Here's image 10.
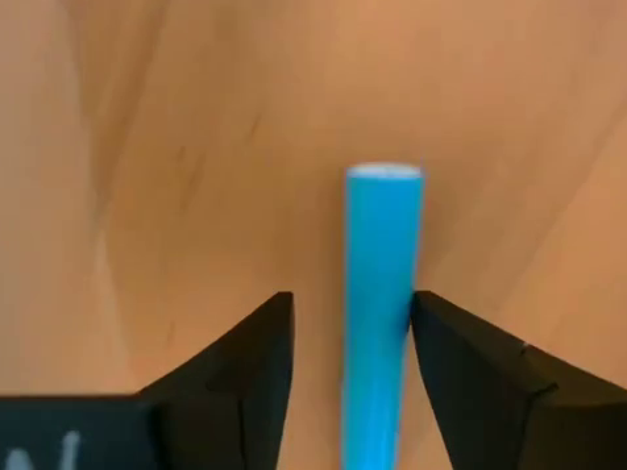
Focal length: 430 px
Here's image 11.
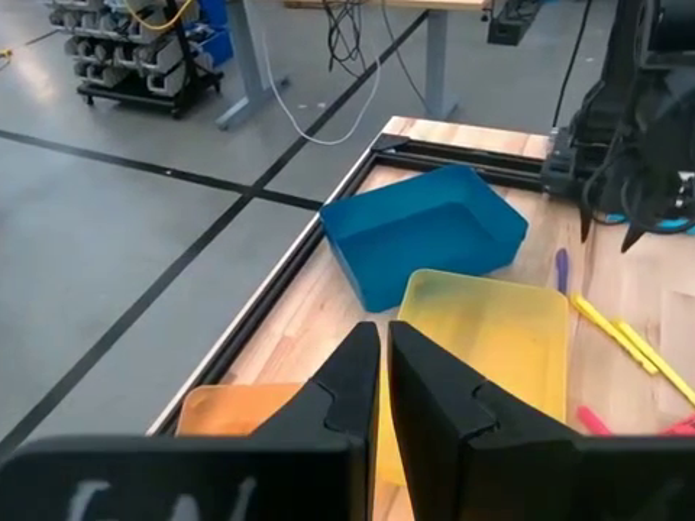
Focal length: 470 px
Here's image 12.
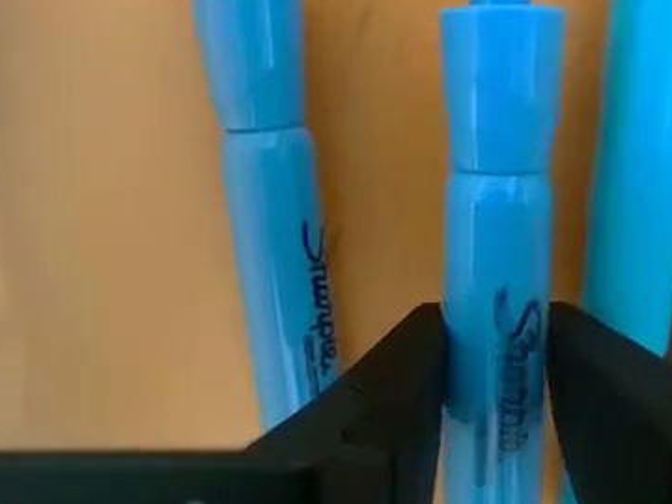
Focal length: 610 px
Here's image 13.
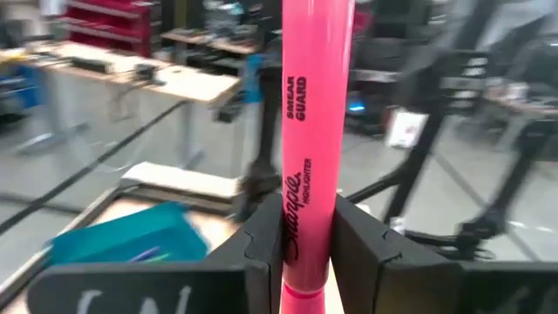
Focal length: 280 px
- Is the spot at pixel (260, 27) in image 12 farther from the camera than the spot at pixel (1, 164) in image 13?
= No
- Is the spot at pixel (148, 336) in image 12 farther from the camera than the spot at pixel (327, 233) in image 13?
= Yes
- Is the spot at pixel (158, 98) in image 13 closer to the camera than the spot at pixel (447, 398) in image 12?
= No
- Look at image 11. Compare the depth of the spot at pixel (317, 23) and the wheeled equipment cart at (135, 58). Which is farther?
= spot at pixel (317, 23)
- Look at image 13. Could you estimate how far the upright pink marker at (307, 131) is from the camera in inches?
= 3.0
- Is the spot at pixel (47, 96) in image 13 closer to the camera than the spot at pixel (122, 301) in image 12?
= No
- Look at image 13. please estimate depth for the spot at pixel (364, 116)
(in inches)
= 169.7
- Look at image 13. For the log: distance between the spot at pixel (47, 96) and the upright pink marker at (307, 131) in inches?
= 126.3
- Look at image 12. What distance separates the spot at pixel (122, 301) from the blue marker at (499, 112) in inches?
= 3.7
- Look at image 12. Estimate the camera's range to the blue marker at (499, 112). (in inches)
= 3.2
